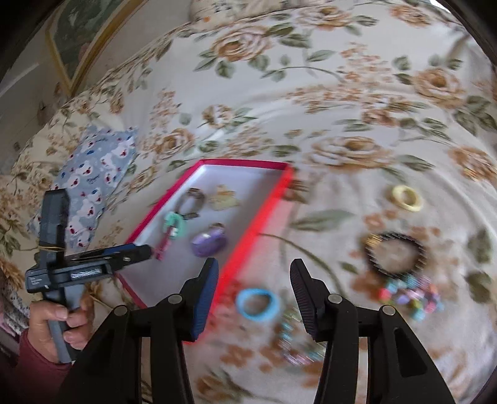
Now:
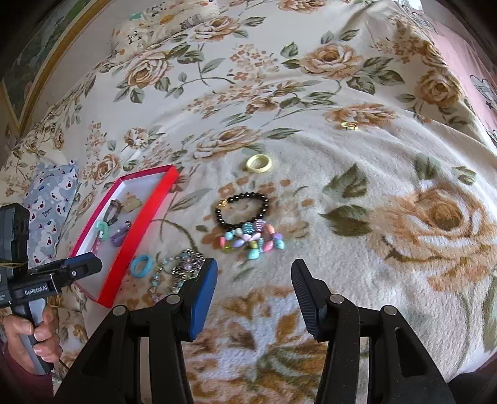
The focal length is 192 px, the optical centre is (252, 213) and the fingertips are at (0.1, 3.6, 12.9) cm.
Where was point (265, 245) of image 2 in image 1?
[427, 305]
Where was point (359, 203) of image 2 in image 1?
[487, 271]
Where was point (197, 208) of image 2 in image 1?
[337, 237]
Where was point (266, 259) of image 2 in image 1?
[426, 321]
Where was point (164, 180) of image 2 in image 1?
[278, 182]
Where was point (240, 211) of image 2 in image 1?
[394, 256]
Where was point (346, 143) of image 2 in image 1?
[474, 197]
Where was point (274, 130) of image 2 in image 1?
[407, 156]
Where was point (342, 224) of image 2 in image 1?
[476, 290]
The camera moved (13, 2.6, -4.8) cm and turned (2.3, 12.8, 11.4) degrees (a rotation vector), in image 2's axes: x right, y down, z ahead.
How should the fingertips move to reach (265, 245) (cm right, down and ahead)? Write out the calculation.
Same point in image 1: (427, 305)
Lens distortion: too large to triangulate
Depth ≈ 17.6 cm
Right of the camera = (x − centre x) × depth / focal length = (265 − 252) × 17.6 / 192 = 1.2 cm
Down from the camera = (y − centre y) × depth / focal length = (245 − 213) × 17.6 / 192 = 2.9 cm
Offset = (right, down, depth) − fingertips = (1.2, 2.9, 17.6) − (0.1, 3.6, 12.9) = (1.1, -0.7, 4.7) cm
Between the fingers? no
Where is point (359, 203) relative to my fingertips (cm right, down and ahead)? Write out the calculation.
Same point in image 1: (487, 271)
Lens distortion: too large to triangulate
Depth ≈ 17.0 cm
Right of the camera ≈ 10.8 cm
Down from the camera ≈ -0.9 cm
Offset = (right, down, depth) − fingertips = (10.8, -0.9, 17.0) − (0.1, 3.6, 12.9) = (10.7, -4.5, 4.1) cm
Between the fingers? no
